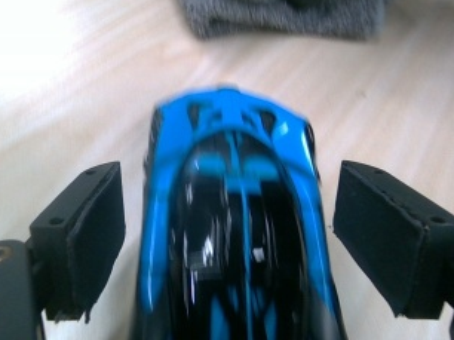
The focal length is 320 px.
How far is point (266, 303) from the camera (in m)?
0.071
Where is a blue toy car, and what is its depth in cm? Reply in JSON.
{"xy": [236, 284], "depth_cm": 7.2}
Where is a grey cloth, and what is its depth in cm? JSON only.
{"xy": [226, 11], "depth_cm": 19.4}
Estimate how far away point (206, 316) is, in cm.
6.9
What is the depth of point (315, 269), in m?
0.076
